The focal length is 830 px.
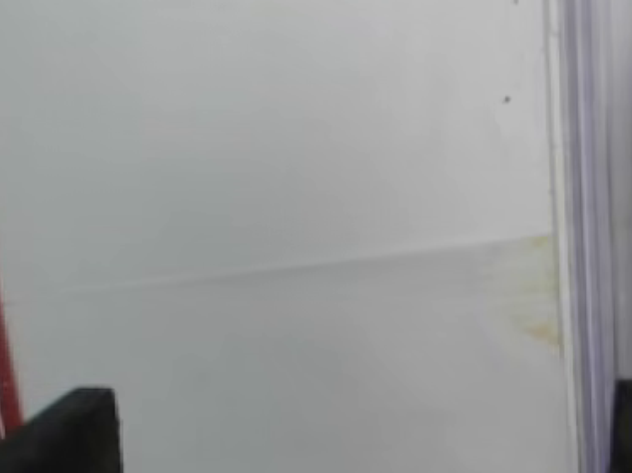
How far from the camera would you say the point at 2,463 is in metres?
0.095

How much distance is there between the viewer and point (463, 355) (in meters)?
0.233

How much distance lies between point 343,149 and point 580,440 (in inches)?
4.31

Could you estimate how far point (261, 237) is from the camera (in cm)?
22.6

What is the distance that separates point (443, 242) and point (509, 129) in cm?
3.5

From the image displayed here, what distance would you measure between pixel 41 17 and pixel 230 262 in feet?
0.257

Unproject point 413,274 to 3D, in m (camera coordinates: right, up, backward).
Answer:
(0.027, -0.011, -0.228)

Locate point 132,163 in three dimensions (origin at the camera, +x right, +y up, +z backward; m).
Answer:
(-0.048, 0.019, -0.222)

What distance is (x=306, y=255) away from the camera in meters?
0.227

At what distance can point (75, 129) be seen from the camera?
221 mm

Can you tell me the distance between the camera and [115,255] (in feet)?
0.748

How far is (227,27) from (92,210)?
0.060 m

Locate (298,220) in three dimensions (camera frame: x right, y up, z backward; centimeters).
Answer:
(-0.5, 0.4, -22.5)

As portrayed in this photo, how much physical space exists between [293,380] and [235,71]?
0.285ft

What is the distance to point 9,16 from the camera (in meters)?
0.215

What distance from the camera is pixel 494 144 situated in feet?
0.720

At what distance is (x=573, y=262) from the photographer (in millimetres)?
226

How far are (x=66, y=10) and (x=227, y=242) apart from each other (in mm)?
71
